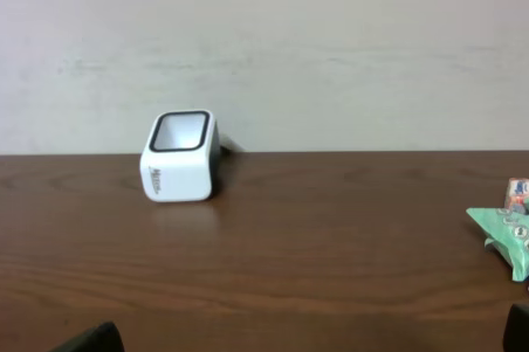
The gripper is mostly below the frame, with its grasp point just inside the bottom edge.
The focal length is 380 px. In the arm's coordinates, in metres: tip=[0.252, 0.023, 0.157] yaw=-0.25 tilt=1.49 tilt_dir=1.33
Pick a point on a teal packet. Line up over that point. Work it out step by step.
Teal packet: pixel (526, 235)
Going straight down, the gripper lands: below the picture
Error right in the picture ≈ 0.193 m
Error up in the picture ≈ 0.221 m
Picture right, in the arm's axes = (cos(yaw), sin(yaw)) = (cos(-0.25), sin(-0.25)) = (0.969, -0.247)
Picture up, in the arm's axes = (-sin(yaw), cos(yaw)) = (0.247, 0.969)
Move = error right · picture right + error up · picture up = 0.193 · (0.969, -0.247) + 0.221 · (0.247, 0.969) = (0.242, 0.166) m
Goal = tip + move = (0.252, 0.023) + (0.242, 0.166) = (0.494, 0.189) m
Length of the move = √(0.242² + 0.166²) = 0.293 m
Lined up before the move (within 0.02 m)? 0.293 ≥ 0.02, so no
